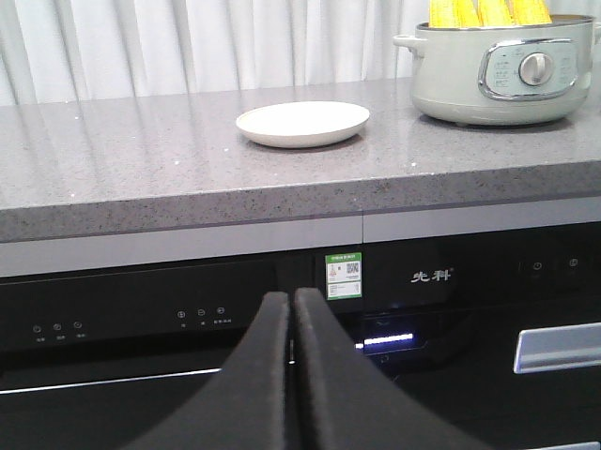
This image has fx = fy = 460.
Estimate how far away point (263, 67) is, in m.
1.081
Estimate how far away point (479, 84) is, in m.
0.610
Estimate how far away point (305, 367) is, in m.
0.091
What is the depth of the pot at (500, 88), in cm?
58.3
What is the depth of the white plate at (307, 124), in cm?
68.5
